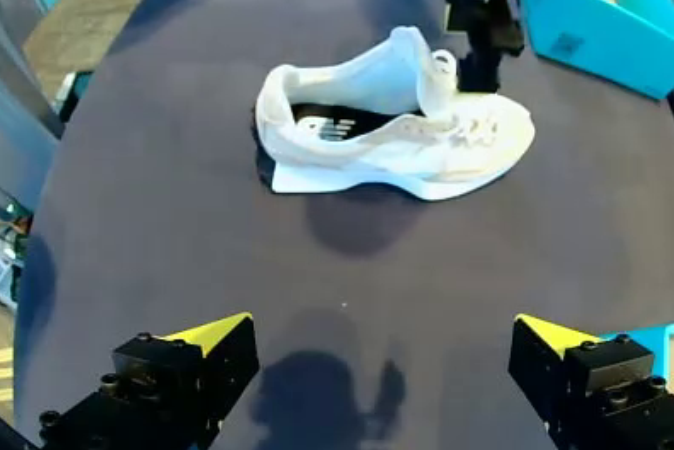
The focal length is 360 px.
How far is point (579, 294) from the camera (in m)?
0.35
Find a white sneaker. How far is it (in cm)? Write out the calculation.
Pixel: (344, 108)
Edges: (375, 48), (411, 193)
Size in pixels = √((411 − 375)² + (193 − 48)²) = 149 px
True size ≈ 14.3 cm
Distance from the camera = focal length × true size / size in pixels = 360 × 14.3 / 149 = 34.6 cm
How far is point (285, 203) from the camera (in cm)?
34.5
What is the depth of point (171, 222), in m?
0.32
